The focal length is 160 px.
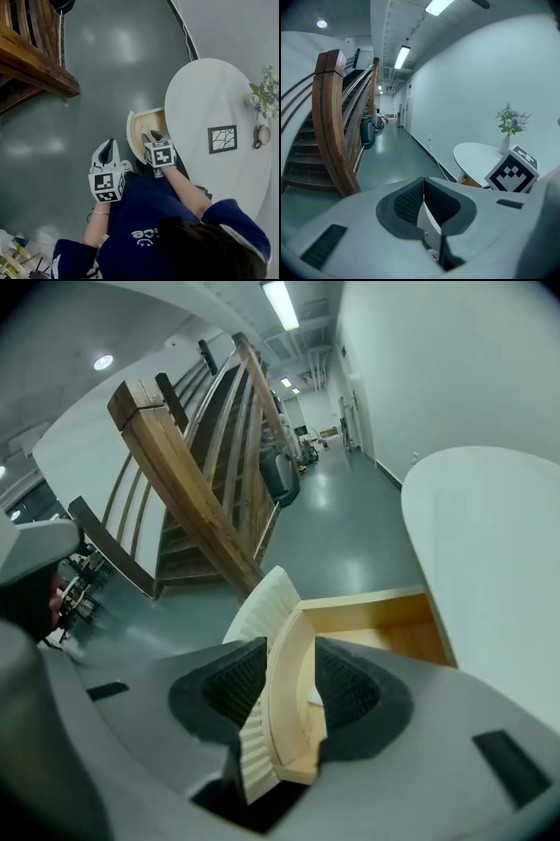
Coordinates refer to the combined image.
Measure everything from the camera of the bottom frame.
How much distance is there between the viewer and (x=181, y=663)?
0.06m

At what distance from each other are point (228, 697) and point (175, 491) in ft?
2.39

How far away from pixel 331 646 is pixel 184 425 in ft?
10.56

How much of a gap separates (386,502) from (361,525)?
405mm

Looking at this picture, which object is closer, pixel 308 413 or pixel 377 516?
pixel 377 516

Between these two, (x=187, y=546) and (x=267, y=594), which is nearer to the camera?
(x=267, y=594)

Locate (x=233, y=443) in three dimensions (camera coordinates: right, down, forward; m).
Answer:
(-0.348, -0.852, 1.034)

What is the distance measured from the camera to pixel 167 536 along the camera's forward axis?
1.73 metres

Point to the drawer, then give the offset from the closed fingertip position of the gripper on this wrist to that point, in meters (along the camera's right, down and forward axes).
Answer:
[384,623], offset (0.173, 0.055, 0.129)

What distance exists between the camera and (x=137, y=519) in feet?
4.91

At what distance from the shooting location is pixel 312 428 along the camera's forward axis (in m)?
3.64

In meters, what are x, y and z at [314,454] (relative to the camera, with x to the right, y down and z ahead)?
(0.694, -2.225, 3.026)

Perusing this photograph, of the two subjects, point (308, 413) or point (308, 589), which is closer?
point (308, 589)

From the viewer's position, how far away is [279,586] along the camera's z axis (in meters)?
0.21

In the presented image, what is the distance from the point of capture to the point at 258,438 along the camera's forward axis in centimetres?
152.8

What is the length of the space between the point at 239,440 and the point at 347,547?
111.6 centimetres

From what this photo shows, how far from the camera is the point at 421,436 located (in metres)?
0.69

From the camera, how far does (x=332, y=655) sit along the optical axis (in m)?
0.08
